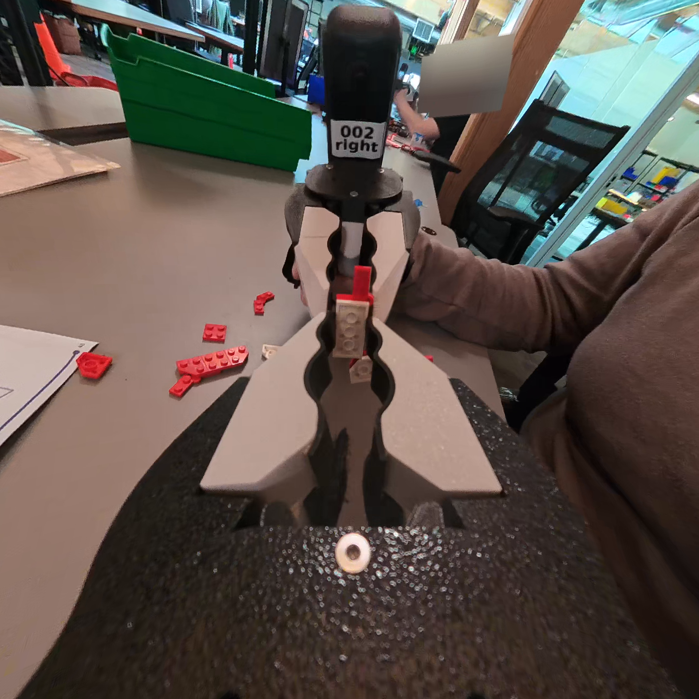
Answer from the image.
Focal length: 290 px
(1) Which is closer: the surface at (48, 23), the grey table located at (151, 245)?
A. the surface at (48, 23) B. the grey table located at (151, 245)
Solution: B. the grey table located at (151, 245)
(2) I need the actual distance from the grey table located at (151, 245) to the surface at (658, 428), not the on-screen one.
A. 272 millimeters B. 449 millimeters
Solution: B. 449 millimeters
(3) Give an estimate of the distance between the surface at (48, 23) and the surface at (353, 41).
A. 5682 millimeters B. 8005 millimeters C. 4033 millimeters D. 11278 millimeters
Solution: A. 5682 millimeters
